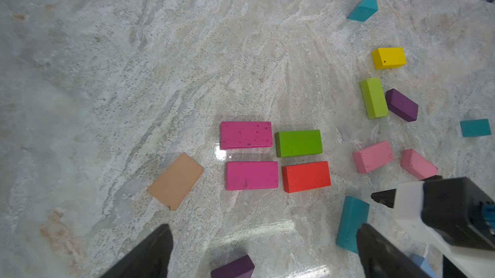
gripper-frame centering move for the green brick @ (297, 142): Right by 4 cm, down by 4 cm
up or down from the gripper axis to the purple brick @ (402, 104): Down
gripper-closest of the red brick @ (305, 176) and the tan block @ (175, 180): The tan block
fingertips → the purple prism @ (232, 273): 13 cm
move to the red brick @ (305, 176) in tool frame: Right by 5 cm, down by 8 cm, forward by 12 cm
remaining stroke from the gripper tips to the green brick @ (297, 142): 14 cm
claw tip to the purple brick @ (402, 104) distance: 33 cm
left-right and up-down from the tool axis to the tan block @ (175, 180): Left by 9 cm, down by 4 cm
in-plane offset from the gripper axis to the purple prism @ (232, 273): Left by 3 cm, down by 12 cm
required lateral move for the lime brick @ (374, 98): Right
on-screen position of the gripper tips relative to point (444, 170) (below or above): Below
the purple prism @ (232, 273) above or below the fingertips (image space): Below
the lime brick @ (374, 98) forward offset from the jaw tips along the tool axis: 22 cm
